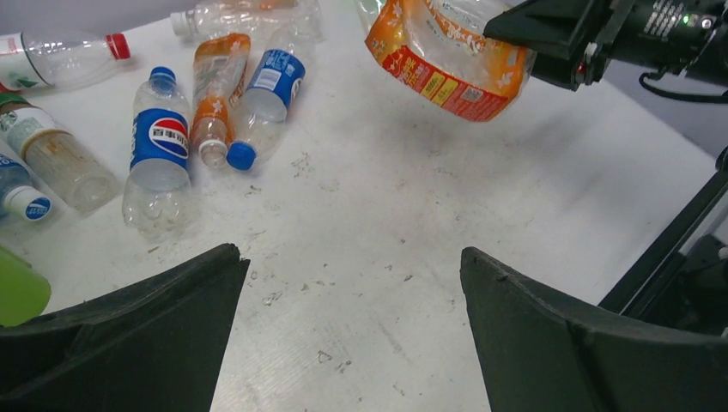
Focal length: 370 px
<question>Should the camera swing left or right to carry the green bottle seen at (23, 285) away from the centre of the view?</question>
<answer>right</answer>
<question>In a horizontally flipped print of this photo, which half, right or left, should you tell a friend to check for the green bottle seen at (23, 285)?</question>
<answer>right</answer>
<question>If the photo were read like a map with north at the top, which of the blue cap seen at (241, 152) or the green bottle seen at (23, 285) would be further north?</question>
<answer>the blue cap</answer>
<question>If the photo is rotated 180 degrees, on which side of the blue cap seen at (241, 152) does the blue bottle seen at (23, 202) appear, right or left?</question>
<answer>right</answer>
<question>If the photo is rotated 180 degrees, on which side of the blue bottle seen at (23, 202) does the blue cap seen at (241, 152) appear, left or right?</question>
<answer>left</answer>
